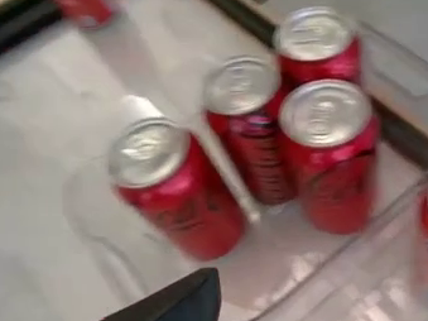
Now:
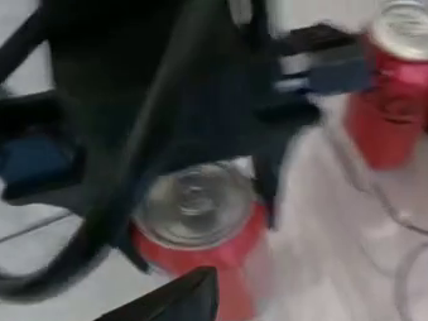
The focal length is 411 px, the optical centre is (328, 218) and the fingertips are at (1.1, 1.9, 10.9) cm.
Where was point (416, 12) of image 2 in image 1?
[149, 131]
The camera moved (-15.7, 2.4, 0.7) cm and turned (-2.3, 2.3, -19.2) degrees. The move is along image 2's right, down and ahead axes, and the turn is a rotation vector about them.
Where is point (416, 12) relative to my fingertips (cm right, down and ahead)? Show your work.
In image 1: (149, 131)
Lens distortion: small
Without the rotation = (149, 131) rotated by (2.3, -2.3, 19.2) degrees = (170, 54)
Shift in x = 170 − 416 = -246 px
Pixels from centre = 170 − 328 = -158 px
Depth = (focal length × move right − pixels from centre × move ahead) / shift = (411 × (-15.7) − (-158) × 0.7) / (-246) = (-6452.7 − (-110.6)) / (-246) = -6342.1 / (-246) = 25.8 cm
Right of the camera ≈ 5.5 cm
Down from the camera ≈ -13.1 cm
Offset = (right, down, depth) − fingertips = (5.5, -13.1, 25.8) − (1.1, 1.9, 10.9) = (4.4, -15.0, 14.9) cm
Would closing now pinch that exact spot? no
